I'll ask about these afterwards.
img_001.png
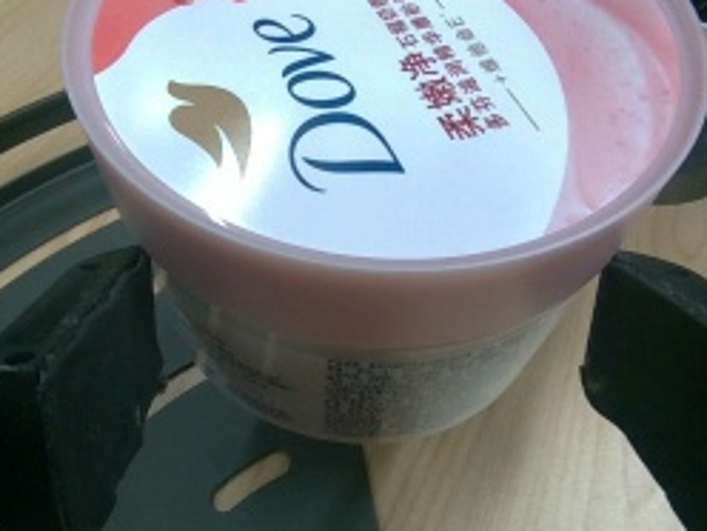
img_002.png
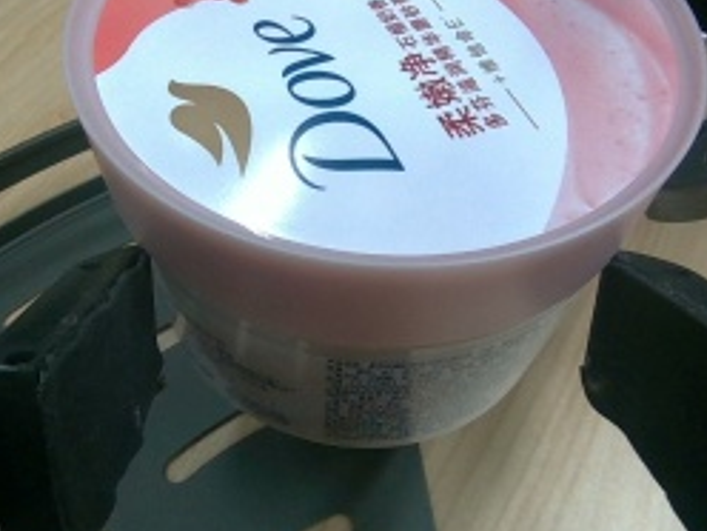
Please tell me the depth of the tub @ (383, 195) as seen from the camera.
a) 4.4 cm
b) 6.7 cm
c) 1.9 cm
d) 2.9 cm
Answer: b)
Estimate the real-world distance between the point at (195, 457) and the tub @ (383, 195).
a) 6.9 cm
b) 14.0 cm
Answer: b)
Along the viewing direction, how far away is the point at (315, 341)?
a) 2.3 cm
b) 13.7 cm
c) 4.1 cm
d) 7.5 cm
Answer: d)
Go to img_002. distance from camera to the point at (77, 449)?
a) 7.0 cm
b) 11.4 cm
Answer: a)
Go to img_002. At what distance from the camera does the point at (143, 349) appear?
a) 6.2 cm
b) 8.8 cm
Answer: b)
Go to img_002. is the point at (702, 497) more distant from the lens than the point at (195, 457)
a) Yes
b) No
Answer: b)
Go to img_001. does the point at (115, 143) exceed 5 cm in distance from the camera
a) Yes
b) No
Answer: a)
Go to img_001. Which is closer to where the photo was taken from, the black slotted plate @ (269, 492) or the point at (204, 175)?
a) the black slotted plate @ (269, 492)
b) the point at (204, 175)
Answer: b)
